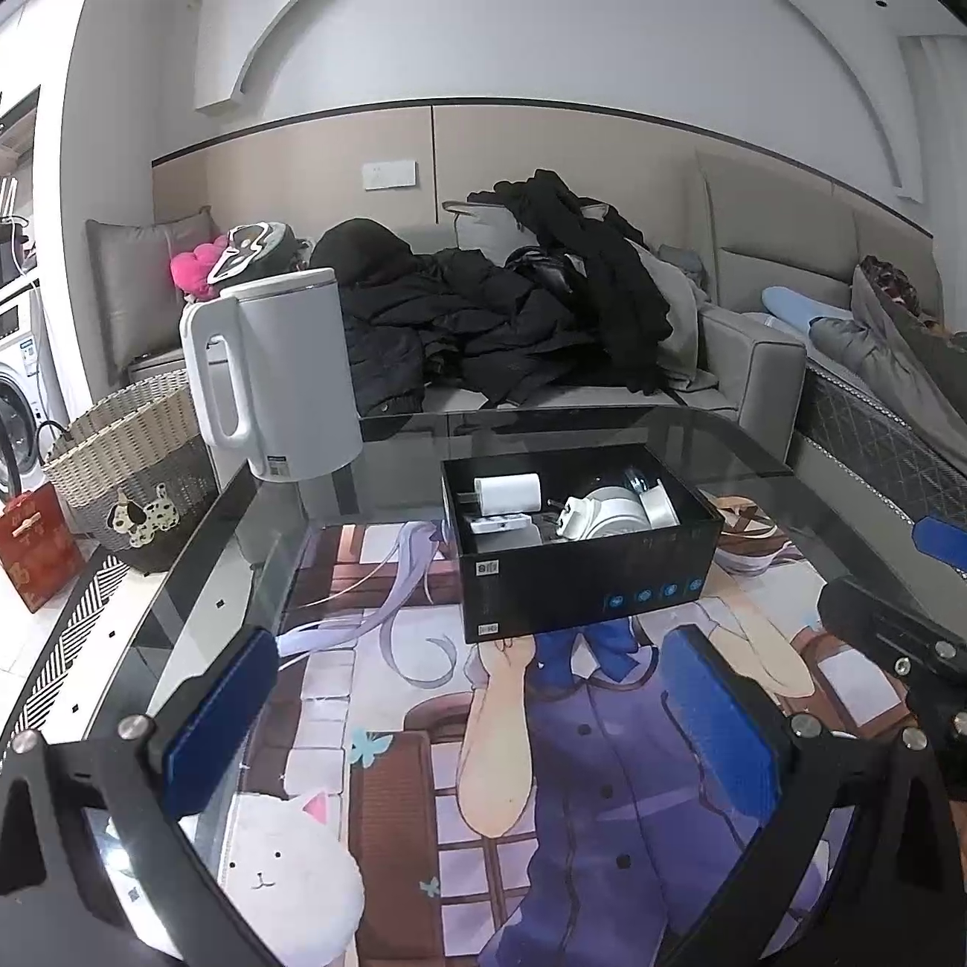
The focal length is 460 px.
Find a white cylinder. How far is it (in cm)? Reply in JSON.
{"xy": [500, 495], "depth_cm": 31.9}
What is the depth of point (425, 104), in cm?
107.3
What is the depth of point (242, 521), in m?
0.423
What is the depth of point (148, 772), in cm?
5.1
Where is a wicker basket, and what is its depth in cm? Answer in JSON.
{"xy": [132, 468], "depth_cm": 83.9}
